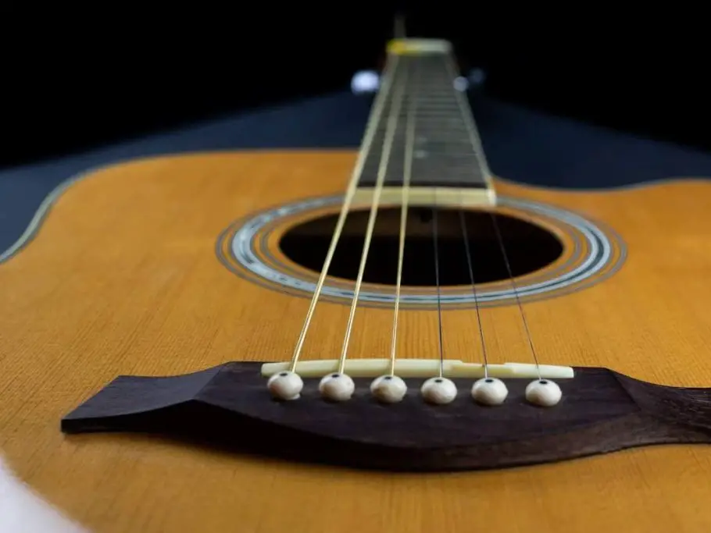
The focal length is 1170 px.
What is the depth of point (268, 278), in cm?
35.3
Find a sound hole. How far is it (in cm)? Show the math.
Location: (421, 246)
Opposite edges: (281, 243), (562, 248)
Apparent span = √((562 - 281)² + (248 - 243)²) = 281 px
Physical span ≈ 10.0 cm
Depth = focal length · physical span / apparent span = 1170 · 10.0 / 281 = 41.6 cm
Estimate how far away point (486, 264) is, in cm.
42.1
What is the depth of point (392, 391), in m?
0.28
